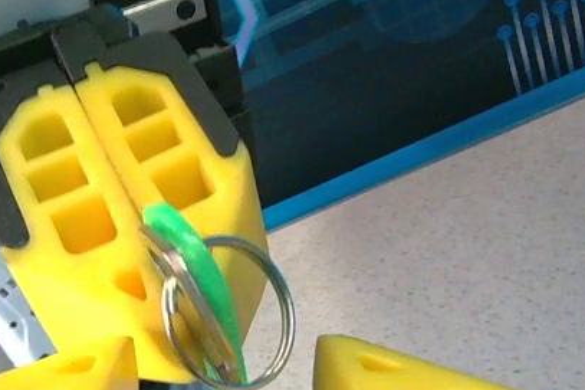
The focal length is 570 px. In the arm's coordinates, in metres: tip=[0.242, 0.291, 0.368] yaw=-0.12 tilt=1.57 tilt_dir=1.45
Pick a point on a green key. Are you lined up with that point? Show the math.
Green key: at (190, 261)
Where the gripper would land if lowered vertically: (224, 363)
Offset right in the picture ~ 0.002 m
Offset up in the picture ~ 0.004 m
Picture right, in the arm's axes = (cos(yaw), sin(yaw)) = (cos(-0.12), sin(-0.12)) = (0.993, -0.120)
Picture up, in the arm's axes = (-sin(yaw), cos(yaw)) = (0.120, 0.993)
Move = offset right * picture right + offset up * picture up = 0.002 * (0.993, -0.120) + 0.004 * (0.120, 0.993) = (0.002, 0.004) m
Goal = tip + move = (0.242, 0.291) + (0.002, 0.004) = (0.244, 0.295) m
Length of the move = sqrt(0.002**2 + 0.004**2) = 0.004 m
Lined up (within 0.02 m)? 0.004 < 0.02, so yes
